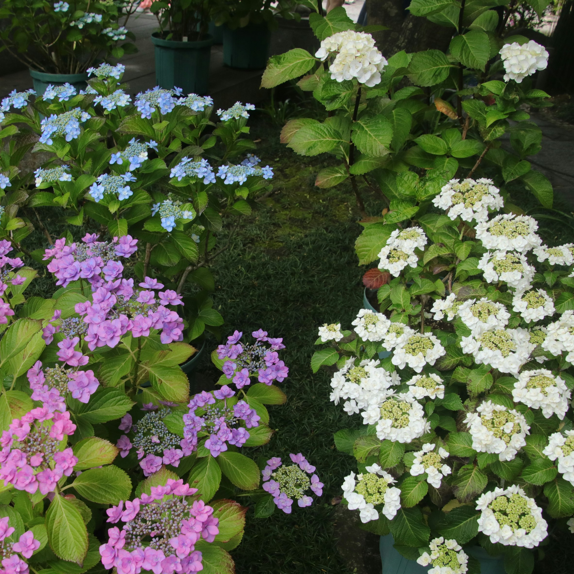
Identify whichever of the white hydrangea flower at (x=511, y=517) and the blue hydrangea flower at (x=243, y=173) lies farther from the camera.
The blue hydrangea flower
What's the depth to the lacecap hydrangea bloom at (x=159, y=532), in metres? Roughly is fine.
About 1.00m
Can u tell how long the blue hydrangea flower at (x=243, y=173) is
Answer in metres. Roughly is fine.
About 0.10m
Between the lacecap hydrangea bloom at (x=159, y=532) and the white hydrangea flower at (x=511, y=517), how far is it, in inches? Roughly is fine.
About 21in
